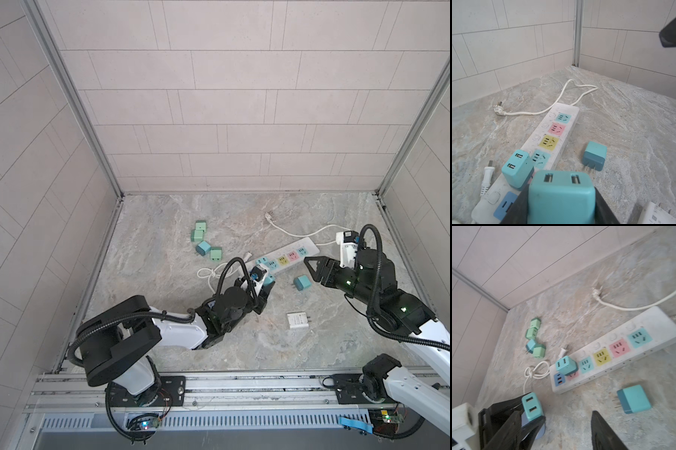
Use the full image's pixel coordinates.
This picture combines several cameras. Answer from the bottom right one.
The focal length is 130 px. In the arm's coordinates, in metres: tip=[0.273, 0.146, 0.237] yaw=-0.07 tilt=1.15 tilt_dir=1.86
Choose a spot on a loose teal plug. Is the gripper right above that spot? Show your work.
Loose teal plug: at (634, 398)
Spot straight below the gripper: (626, 426)
Gap right in the picture ≈ 0.030 m
Gap up in the picture ≈ 0.040 m
Picture right, in the arm's axes = (cos(yaw), sin(yaw)) = (cos(-0.07), sin(-0.07)) = (0.998, -0.070)
Picture up, in the arm's axes = (-sin(yaw), cos(yaw)) = (0.070, 0.998)
Move = gap right × picture right + gap up × picture up = 0.030 × (0.998, -0.070) + 0.040 × (0.070, 0.998) = (0.033, 0.038) m
New position = tip + move = (0.273, 0.146) + (0.033, 0.038) = (0.306, 0.184) m
Distance to move = √(0.033² + 0.038²) = 0.050 m
Lined up (within 0.02 m)? 0.050 ≥ 0.02, so no
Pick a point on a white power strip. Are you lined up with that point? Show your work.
White power strip: at (655, 319)
Spot straight below the gripper: (626, 426)
Gap right in the picture ≈ 0.111 m
Gap up in the picture ≈ 0.175 m
Picture right, in the arm's axes = (cos(yaw), sin(yaw)) = (cos(-0.07), sin(-0.07)) = (0.998, -0.070)
Picture up, in the arm's axes = (-sin(yaw), cos(yaw)) = (0.070, 0.998)
Move = gap right × picture right + gap up × picture up = 0.111 × (0.998, -0.070) + 0.175 × (0.070, 0.998) = (0.123, 0.167) m
New position = tip + move = (0.273, 0.146) + (0.123, 0.167) = (0.396, 0.313) m
Distance to move = √(0.123² + 0.167²) = 0.207 m
Lined up (within 0.02 m)? 0.207 ≥ 0.02, so no
